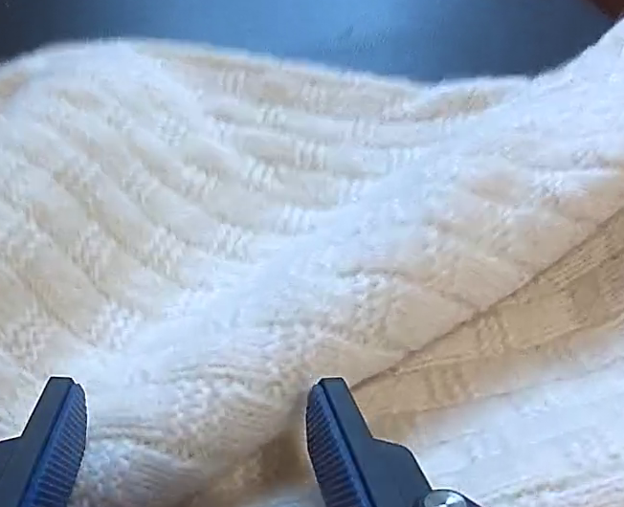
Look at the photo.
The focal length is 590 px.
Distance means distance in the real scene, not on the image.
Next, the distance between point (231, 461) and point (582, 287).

about 13.3 cm

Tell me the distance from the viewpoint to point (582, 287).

about 19.0 cm

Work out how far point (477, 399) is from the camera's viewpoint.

about 16.1 cm

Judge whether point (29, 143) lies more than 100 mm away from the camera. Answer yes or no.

yes

